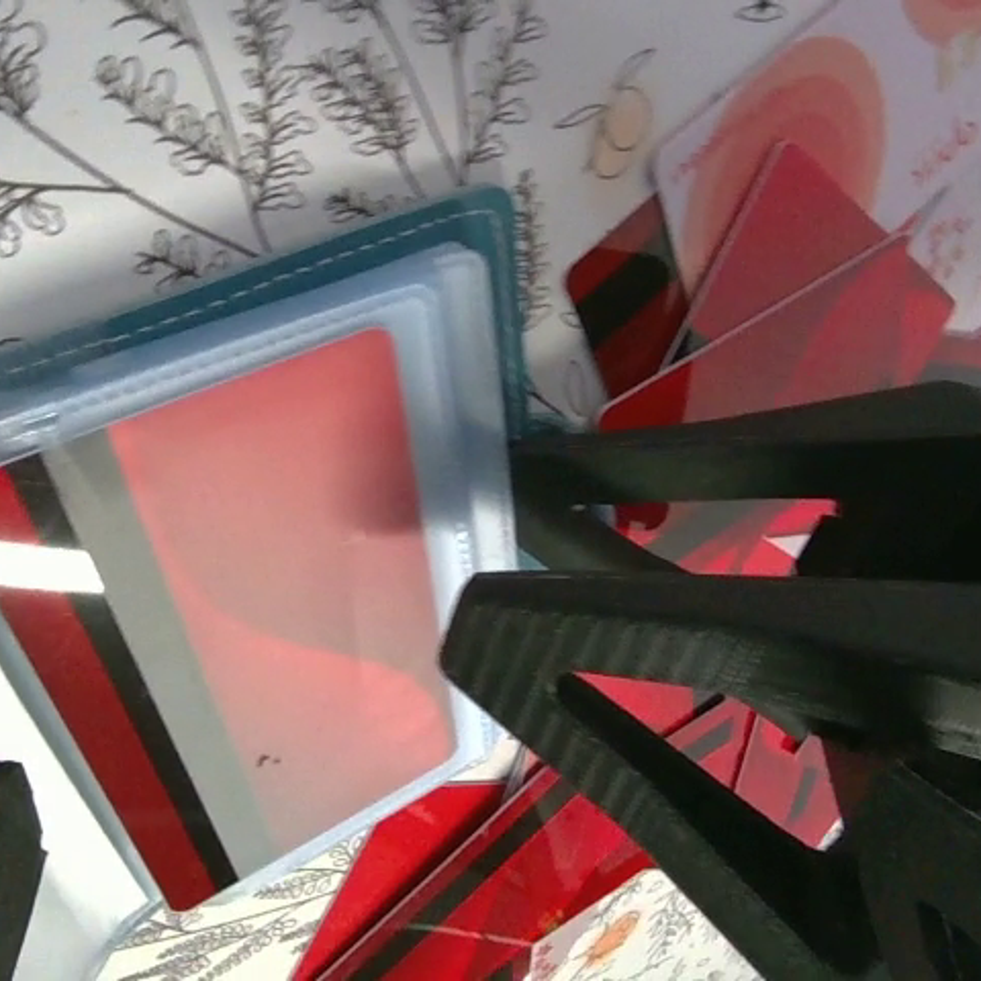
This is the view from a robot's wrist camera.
(1) How wide is the card at pixel <193, 546>, so I know how far to open the claw? Give it in cm. Digits only.
Solution: 5.6
